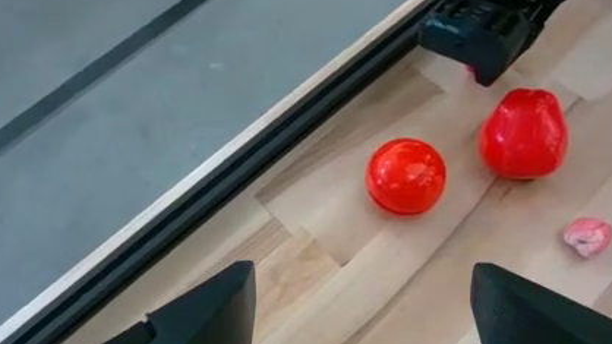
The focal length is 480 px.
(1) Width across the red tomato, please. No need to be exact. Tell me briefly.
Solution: 53 mm or so.
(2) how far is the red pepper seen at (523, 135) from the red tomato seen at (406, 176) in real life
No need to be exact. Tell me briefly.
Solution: Around 81 mm.
